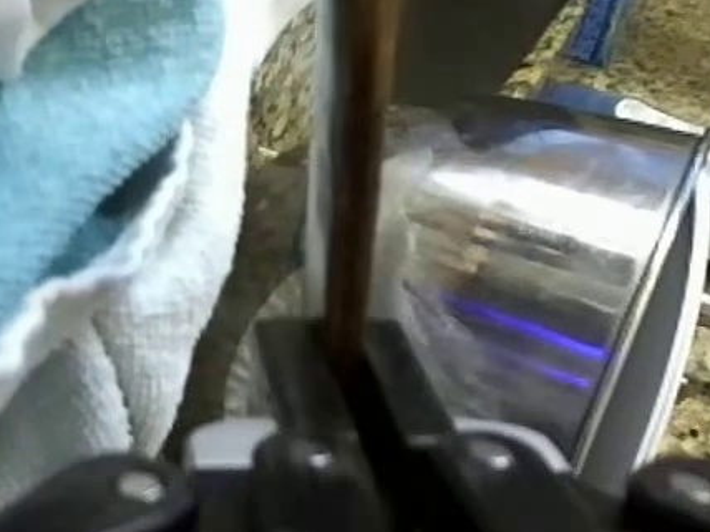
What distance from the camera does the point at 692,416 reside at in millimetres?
845

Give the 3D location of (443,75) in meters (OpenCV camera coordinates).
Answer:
(0.062, -0.142, 0.939)

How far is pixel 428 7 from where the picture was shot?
3.402 feet

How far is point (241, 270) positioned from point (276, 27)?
70 millimetres

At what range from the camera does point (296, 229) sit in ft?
1.163

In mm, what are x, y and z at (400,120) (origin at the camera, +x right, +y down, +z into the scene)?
(13, -45, 390)

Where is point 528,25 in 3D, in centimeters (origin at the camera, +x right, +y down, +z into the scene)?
(13.2, -19.1, 101.6)

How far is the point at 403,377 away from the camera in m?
0.152

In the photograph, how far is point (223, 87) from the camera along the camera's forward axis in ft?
0.779

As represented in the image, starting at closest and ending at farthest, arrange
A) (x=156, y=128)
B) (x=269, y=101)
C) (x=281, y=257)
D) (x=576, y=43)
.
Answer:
1. (x=156, y=128)
2. (x=281, y=257)
3. (x=269, y=101)
4. (x=576, y=43)

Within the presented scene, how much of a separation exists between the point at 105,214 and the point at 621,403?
15.4cm

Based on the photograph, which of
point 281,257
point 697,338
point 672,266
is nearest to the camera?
point 672,266

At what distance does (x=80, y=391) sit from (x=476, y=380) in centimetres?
14.4

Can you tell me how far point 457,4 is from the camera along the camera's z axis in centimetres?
104.5

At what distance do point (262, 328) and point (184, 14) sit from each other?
62mm

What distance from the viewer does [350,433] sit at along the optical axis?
0.139 metres

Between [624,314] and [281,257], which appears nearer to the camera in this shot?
[624,314]

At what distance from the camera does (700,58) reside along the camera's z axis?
1307 millimetres

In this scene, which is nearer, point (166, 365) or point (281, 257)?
point (166, 365)

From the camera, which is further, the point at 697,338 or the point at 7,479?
the point at 697,338

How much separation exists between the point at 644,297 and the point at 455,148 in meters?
0.086

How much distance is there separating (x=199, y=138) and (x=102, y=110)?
4.0cm

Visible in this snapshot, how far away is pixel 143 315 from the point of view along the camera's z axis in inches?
7.96
